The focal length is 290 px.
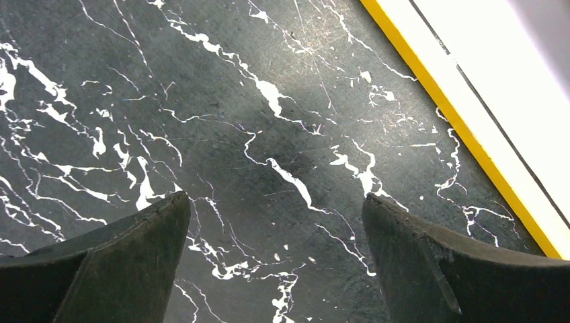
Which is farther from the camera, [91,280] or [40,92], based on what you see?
[40,92]

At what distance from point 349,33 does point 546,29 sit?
0.131 metres

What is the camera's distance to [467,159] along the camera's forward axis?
0.214m

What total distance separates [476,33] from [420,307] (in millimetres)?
191

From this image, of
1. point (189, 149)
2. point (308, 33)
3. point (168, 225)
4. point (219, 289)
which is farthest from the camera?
point (219, 289)

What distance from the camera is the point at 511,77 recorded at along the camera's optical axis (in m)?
0.198

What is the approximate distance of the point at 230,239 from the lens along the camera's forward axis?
0.233 metres

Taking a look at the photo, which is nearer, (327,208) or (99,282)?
(99,282)

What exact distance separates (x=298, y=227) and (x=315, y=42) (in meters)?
0.138

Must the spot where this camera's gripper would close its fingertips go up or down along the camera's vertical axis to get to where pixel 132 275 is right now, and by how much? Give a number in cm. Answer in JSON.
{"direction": "down", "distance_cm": 1.8}

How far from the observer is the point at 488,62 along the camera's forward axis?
0.197m

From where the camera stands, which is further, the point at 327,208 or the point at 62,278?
the point at 327,208

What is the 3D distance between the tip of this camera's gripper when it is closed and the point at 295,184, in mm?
74

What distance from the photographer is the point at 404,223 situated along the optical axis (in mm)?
101

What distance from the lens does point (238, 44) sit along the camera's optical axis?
20.1 centimetres

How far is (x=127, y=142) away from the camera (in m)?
0.218

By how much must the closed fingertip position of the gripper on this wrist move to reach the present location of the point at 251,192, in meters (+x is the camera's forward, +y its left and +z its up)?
(0.075, 0.020, -0.004)

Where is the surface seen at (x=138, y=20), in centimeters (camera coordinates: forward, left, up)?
(19.9, 9.8, 10.0)

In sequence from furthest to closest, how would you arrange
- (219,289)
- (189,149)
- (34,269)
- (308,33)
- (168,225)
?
(219,289) → (189,149) → (308,33) → (168,225) → (34,269)

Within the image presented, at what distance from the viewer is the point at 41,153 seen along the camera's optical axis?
0.729 feet

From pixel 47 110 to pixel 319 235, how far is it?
0.228 m

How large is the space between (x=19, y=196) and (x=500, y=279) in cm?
30.7

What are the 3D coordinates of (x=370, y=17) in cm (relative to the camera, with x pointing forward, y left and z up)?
(19.5, -6.1, 9.9)

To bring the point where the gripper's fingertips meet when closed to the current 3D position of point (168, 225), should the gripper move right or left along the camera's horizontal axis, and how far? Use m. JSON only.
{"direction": "left", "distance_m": 0.044}

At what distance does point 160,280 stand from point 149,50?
162mm

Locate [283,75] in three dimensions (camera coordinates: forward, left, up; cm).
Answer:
(20.5, -0.3, 6.3)

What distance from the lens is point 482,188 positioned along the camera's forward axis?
0.717ft
